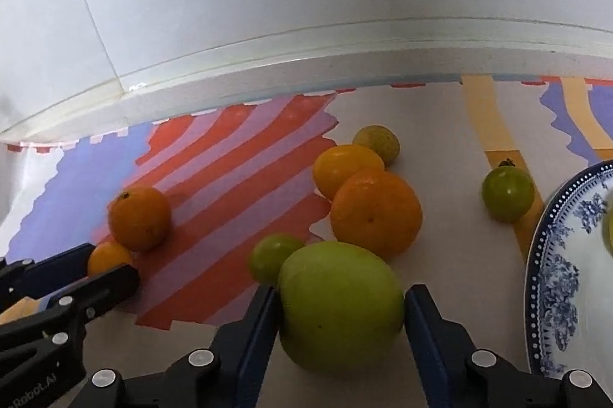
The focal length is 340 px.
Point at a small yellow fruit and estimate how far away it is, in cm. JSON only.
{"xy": [378, 138], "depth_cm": 19.4}
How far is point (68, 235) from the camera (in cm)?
21.0
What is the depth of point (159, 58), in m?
0.256
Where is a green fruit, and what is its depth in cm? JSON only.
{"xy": [341, 296], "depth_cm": 10.1}
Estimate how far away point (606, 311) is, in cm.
11.4
